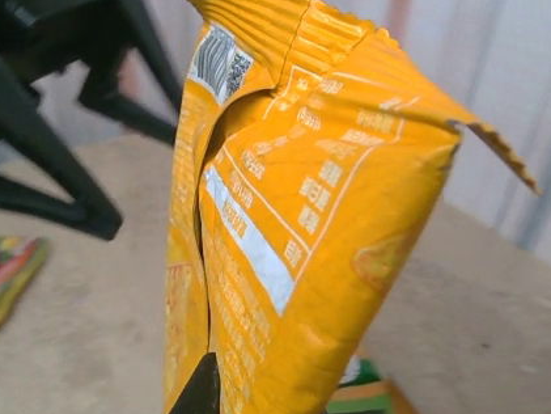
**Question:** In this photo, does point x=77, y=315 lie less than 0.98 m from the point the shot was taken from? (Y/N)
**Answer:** Y.

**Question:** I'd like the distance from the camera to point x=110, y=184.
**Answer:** The camera is 0.703 m from point x=110, y=184.

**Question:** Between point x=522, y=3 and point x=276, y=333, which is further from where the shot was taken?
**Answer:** It's point x=522, y=3.

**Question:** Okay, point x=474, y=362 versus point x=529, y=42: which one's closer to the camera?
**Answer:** Point x=474, y=362 is closer to the camera.

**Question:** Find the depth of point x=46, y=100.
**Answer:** About 0.790 m.

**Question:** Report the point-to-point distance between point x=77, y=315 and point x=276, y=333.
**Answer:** roughly 0.491 m

